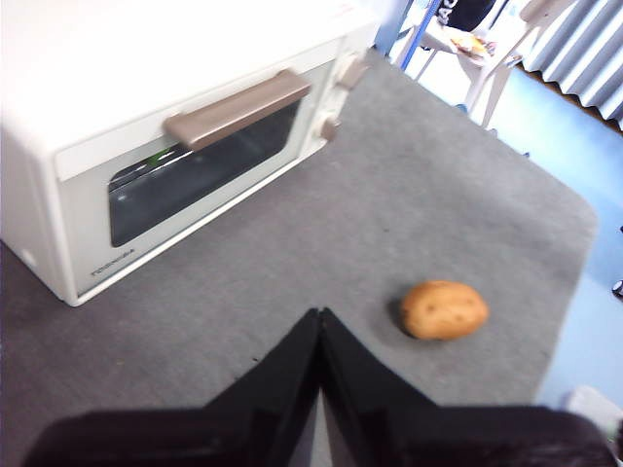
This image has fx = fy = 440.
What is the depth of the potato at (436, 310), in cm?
46.4
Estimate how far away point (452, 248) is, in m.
0.589
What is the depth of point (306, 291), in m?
0.477
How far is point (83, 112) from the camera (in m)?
0.256
